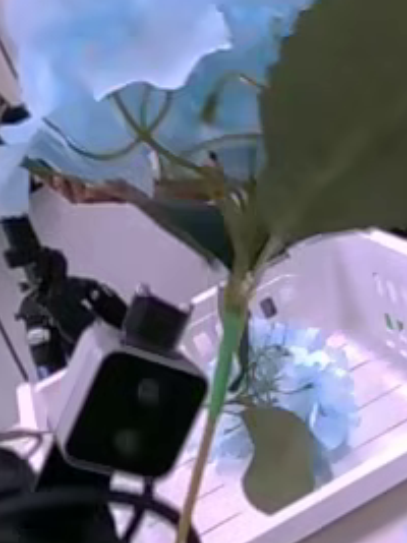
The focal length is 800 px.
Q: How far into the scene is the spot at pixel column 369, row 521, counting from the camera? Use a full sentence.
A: From where the picture was taken, the spot at pixel column 369, row 521 is about 59.0 centimetres away.
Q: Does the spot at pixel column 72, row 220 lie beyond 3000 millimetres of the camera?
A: nope
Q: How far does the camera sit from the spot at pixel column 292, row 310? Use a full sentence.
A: From the lens, the spot at pixel column 292, row 310 is about 82.2 centimetres away.
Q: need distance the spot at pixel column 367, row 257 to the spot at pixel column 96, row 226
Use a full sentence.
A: The segment joining the spot at pixel column 367, row 257 and the spot at pixel column 96, row 226 has a length of 166.9 centimetres.
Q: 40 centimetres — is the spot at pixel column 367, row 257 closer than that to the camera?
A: nope
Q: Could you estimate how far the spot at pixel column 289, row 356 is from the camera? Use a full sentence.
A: In camera coordinates, the spot at pixel column 289, row 356 has a depth of 65.5 centimetres.
